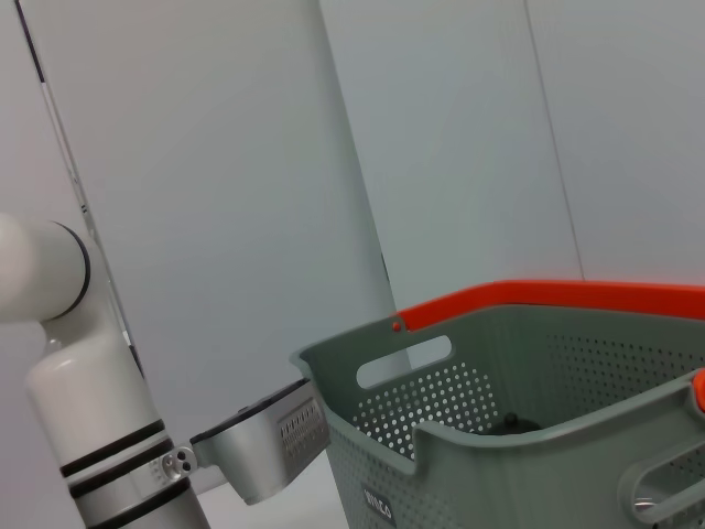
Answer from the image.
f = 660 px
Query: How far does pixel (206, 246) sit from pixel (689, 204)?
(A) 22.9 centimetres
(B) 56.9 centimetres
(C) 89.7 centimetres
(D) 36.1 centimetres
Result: B
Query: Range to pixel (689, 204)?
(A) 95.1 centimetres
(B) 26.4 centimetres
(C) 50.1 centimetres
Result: C
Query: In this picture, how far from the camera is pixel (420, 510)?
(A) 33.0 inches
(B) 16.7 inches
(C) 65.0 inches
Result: B
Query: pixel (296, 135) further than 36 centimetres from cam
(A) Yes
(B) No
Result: A
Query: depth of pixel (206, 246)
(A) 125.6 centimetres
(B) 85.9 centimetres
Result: B
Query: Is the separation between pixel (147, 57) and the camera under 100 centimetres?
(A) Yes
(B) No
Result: A
